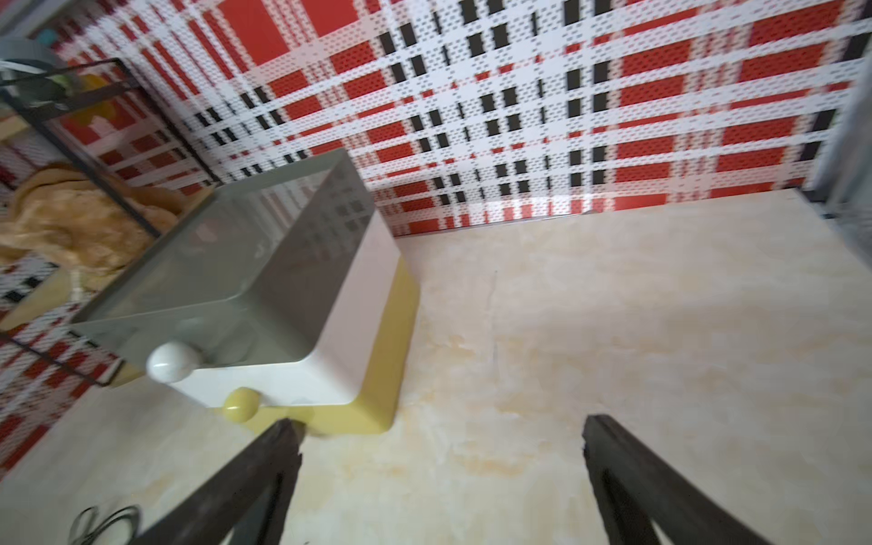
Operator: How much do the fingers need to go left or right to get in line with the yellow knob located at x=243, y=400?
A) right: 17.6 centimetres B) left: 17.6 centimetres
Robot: B
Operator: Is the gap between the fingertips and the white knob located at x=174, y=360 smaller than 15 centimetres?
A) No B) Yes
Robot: A
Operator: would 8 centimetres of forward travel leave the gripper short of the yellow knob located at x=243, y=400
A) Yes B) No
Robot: A
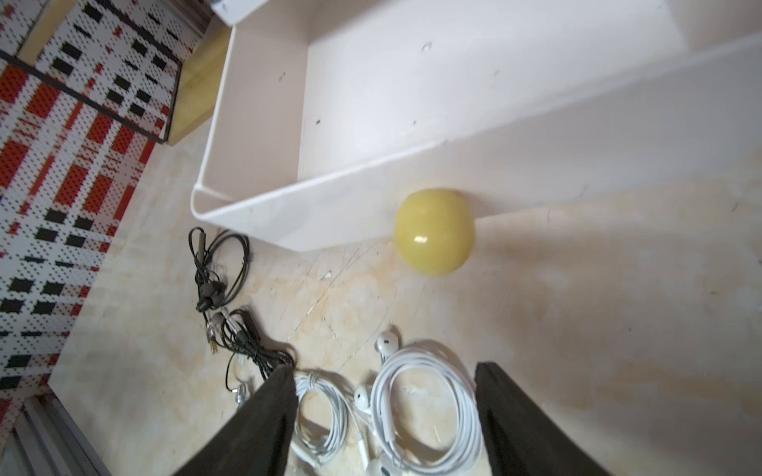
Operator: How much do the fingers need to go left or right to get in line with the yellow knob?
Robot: Right: 1.6 centimetres
